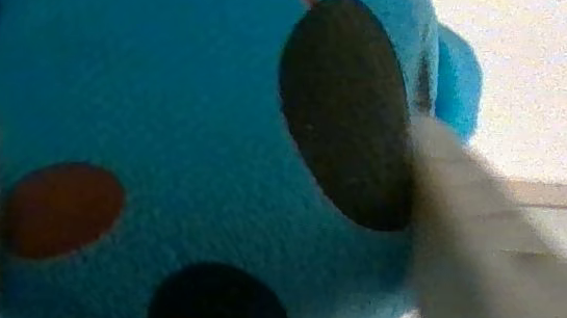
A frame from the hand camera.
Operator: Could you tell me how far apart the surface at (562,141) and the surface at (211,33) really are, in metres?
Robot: 0.210
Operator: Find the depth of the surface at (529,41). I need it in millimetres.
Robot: 266
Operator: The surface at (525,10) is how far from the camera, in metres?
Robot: 0.264
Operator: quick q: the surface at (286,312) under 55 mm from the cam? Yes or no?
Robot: No.
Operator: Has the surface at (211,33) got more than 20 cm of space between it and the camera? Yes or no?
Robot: No.
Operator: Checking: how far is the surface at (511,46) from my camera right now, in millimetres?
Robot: 262
